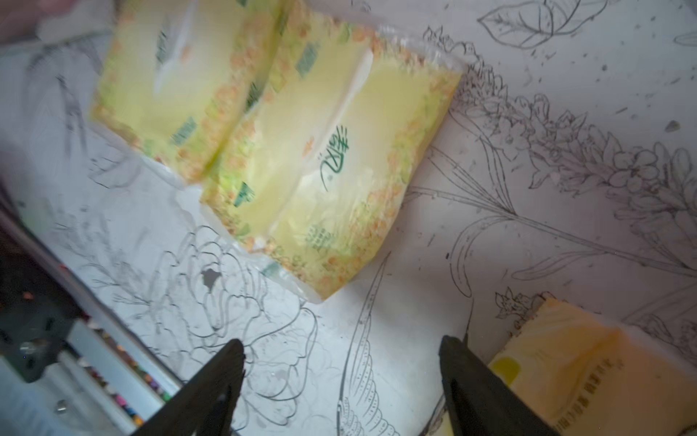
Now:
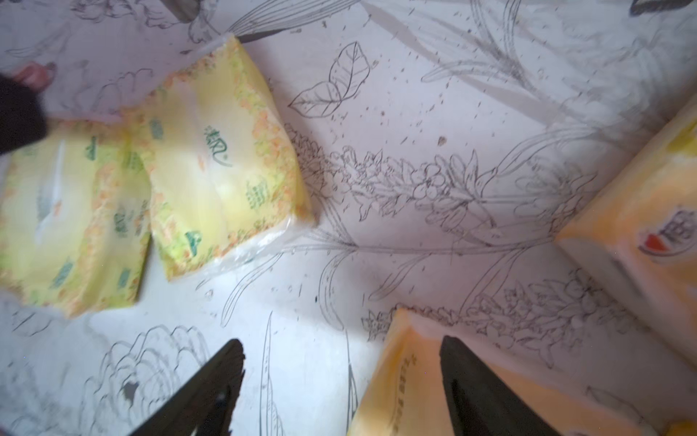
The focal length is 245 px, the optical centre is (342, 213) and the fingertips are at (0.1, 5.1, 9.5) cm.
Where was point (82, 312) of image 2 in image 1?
[195, 182]
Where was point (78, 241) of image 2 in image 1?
[205, 100]
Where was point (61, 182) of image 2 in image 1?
[193, 23]
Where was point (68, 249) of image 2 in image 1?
[192, 106]
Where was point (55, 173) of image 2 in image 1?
[190, 8]
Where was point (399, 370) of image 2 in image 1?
[590, 368]
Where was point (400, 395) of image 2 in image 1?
[584, 394]
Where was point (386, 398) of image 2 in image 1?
[558, 390]
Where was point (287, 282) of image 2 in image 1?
[418, 227]
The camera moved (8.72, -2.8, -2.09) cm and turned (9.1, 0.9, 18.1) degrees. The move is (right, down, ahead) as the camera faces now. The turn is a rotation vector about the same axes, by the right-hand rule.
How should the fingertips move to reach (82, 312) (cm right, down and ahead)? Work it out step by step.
In image 1: (195, 182)
Lens distortion: small
Without the rotation = (195, 182) rotated by (-9.1, -0.9, -18.1) degrees = (192, 269)
Disparity in x = 192 - 82 = 110 px
Pixels from centre = 192 - 342 = -150 px
Depth = (focal length * move right - pixels from centre * move ahead) / disparity = (245 * 8.72 - (-150) * (-2.09)) / 110 = (2136.4 - 313.5) / 110 = 1822.9 / 110 = 16.6 cm
Right of the camera: about -17.7 cm
Down from the camera: about 6.3 cm
Offset = (right, down, depth) - fingertips = (-17.7, 6.3, 16.6) - (0.1, 5.1, 9.5) = (-17.8, 1.2, 7.1) cm
Between the fingers? no
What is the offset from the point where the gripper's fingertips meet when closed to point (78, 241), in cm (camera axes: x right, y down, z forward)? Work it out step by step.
In image 1: (205, 100)
Lens distortion: small
Without the rotation = (205, 100) rotated by (-9.1, -0.9, -18.1) degrees = (185, 189)
Disparity in x = 185 - 78 = 107 px
Pixels from centre = 185 - 342 = -157 px
Depth = (focal length * move right - pixels from centre * move ahead) / disparity = (245 * 8.72 - (-157) * (-2.09)) / 107 = (2136.4 - 328.13) / 107 = 1808.27 / 107 = 16.9 cm
Right of the camera: about -18.3 cm
Down from the camera: about 1.8 cm
Offset = (right, down, depth) - fingertips = (-18.3, 1.8, 16.9) - (0.1, 5.1, 9.5) = (-18.4, -3.3, 7.4) cm
Between the fingers? no
